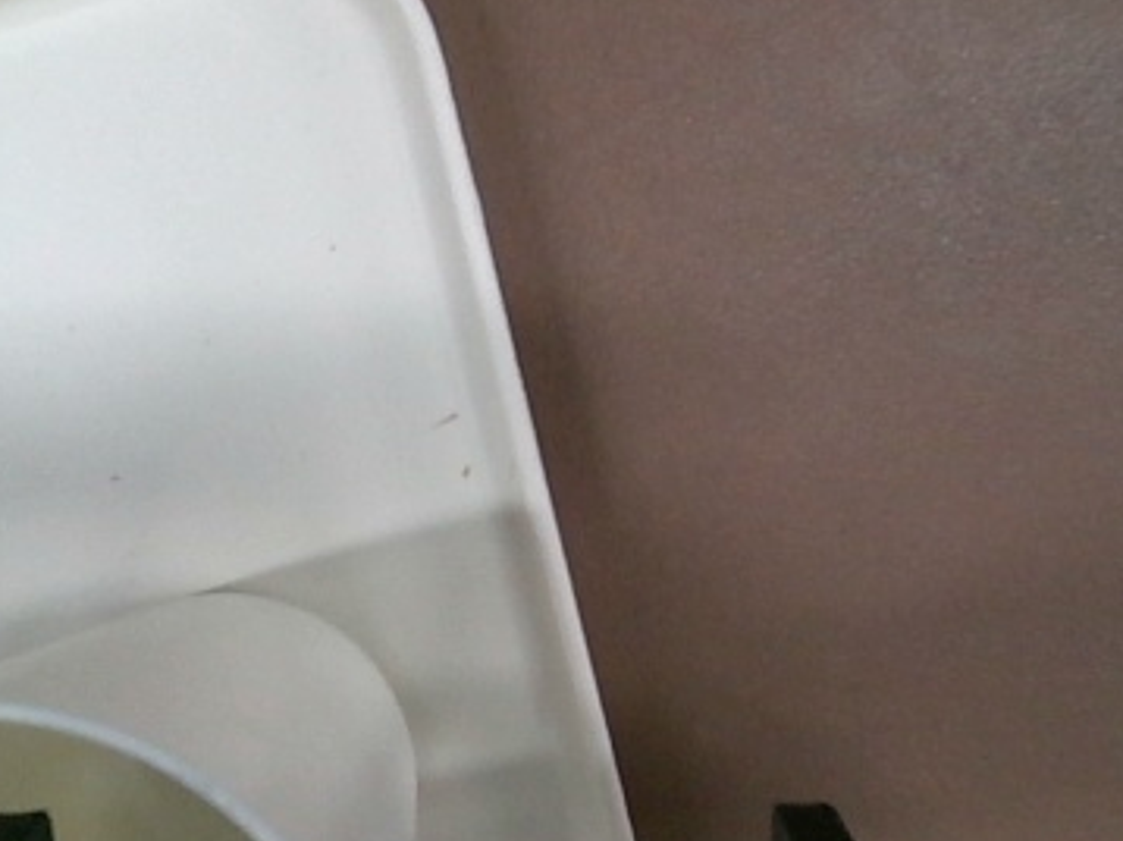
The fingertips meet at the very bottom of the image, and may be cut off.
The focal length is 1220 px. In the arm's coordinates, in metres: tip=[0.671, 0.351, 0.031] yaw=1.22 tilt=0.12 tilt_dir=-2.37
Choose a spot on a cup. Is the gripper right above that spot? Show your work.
Cup: pixel (211, 742)
Where the gripper would land: (413, 826)
Gap right in the image ≈ -0.015 m
Gap up in the image ≈ 0.026 m
Image right, in the arm's axes = (cos(yaw), sin(yaw)) = (cos(1.22), sin(1.22)) = (0.344, 0.939)
Image up, in the arm's axes = (-sin(yaw), cos(yaw)) = (-0.939, 0.344)
Move = gap right · image right + gap up · image up = -0.015 · (0.344, 0.939) + 0.026 · (-0.939, 0.344) = (-0.030, -0.005) m
Target = tip + move = (0.671, 0.351) + (-0.030, -0.005) = (0.641, 0.346) m
Distance to move = √((-0.030)² + (-0.005)²) = 0.030 m
Lined up (within 0.02 m)? 0.030 ≥ 0.02, so no
